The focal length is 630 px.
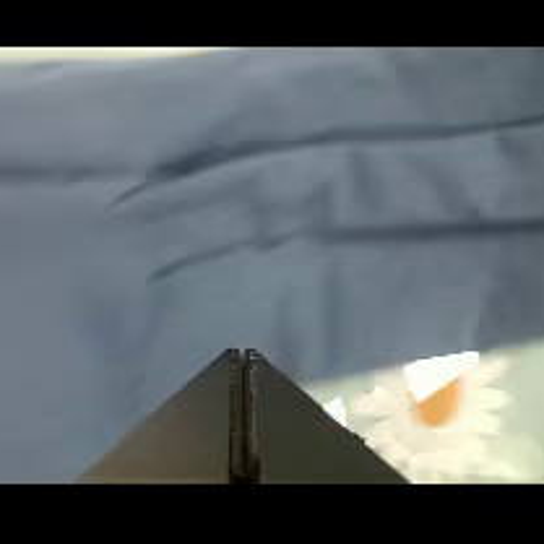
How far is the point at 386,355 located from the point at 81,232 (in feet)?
0.584

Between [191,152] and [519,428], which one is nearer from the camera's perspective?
[191,152]

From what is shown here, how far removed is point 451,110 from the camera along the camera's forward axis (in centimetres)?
36.0

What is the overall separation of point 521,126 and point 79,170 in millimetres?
272

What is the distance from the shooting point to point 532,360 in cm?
40.8

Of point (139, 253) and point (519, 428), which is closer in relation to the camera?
point (139, 253)

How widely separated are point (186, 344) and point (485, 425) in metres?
0.210

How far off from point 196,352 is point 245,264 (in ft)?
0.156

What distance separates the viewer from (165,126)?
0.275m

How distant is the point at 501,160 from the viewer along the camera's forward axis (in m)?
0.381

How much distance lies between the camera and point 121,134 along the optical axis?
26.5 cm

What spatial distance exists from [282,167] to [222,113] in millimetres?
40

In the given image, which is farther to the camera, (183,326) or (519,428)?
(519,428)

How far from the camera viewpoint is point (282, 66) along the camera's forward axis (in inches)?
11.99

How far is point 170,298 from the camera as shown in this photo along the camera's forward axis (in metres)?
0.279

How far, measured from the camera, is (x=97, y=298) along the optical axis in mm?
261

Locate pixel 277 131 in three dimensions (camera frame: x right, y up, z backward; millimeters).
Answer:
(2, 68, -304)

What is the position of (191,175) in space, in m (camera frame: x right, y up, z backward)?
(-0.036, 0.044, -0.282)

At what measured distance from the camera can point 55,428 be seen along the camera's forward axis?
0.254 m

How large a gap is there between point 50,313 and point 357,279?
158 mm

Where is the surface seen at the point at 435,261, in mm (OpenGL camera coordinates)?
(93, 6, -359)
